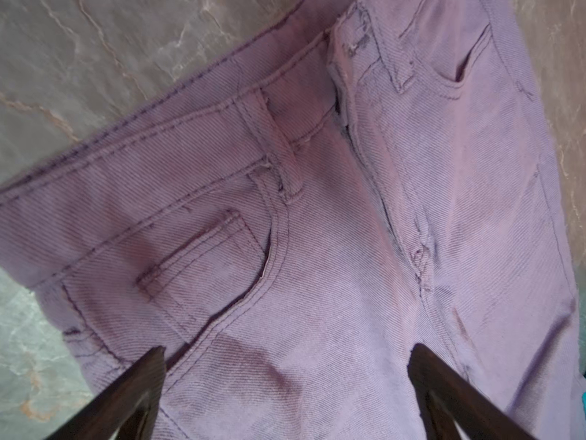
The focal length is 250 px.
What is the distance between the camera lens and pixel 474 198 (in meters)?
0.214

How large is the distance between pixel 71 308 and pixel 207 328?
63 mm

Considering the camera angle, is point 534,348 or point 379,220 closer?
point 379,220

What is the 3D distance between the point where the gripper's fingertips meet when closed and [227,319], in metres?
0.061

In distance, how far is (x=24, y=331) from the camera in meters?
0.105

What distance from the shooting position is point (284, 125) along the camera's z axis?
0.138 meters

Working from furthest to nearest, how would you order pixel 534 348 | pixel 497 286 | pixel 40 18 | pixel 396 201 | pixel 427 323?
1. pixel 534 348
2. pixel 497 286
3. pixel 427 323
4. pixel 396 201
5. pixel 40 18

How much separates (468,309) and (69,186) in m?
0.312

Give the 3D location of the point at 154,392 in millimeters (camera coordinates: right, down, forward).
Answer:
(-50, 58, 87)

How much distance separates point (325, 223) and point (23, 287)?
0.148 meters

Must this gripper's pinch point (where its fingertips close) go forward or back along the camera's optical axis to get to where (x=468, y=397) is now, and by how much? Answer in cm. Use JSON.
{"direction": "back", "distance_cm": 2.6}

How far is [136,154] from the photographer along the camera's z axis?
0.369ft

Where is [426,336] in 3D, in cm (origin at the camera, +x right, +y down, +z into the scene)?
(11.5, 9.3, 21.6)

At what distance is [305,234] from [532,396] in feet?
1.410

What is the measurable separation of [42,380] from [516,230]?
1.251ft

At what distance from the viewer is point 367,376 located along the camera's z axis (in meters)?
0.191

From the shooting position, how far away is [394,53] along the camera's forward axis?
149 mm

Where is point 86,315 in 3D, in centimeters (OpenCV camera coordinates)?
(-9.5, 4.1, 11.2)

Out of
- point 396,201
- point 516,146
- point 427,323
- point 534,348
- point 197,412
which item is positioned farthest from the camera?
point 534,348

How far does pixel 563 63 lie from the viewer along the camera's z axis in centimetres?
26.3

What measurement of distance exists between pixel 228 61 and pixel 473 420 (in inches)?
6.24

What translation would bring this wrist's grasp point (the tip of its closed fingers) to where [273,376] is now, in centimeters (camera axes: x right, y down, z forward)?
(-1.1, 4.5, 6.6)

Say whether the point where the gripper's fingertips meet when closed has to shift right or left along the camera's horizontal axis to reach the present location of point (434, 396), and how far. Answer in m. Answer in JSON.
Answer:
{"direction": "right", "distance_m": 0.048}

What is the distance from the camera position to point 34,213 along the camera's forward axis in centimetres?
9.8

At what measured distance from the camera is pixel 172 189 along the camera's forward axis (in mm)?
120

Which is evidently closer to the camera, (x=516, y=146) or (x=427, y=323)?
(x=427, y=323)

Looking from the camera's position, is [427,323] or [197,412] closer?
[197,412]
